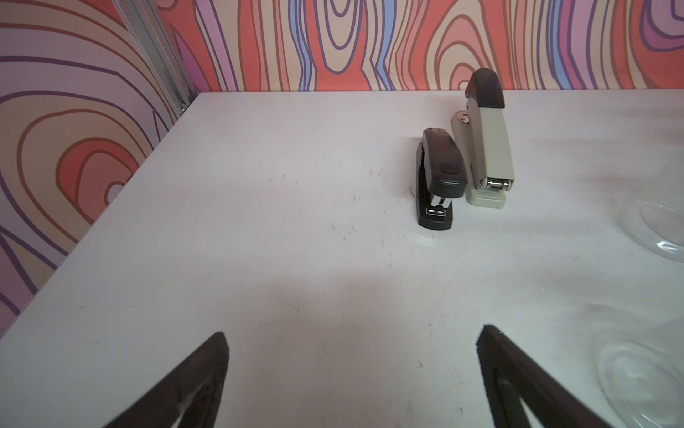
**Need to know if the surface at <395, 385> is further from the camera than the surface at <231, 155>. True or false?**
False

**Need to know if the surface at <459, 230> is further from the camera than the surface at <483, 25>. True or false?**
False

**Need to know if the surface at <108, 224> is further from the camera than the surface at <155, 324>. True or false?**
True

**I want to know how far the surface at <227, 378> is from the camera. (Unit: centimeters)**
14.8

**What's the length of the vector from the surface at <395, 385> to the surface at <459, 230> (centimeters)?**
12.7

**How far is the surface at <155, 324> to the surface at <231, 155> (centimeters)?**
17.9

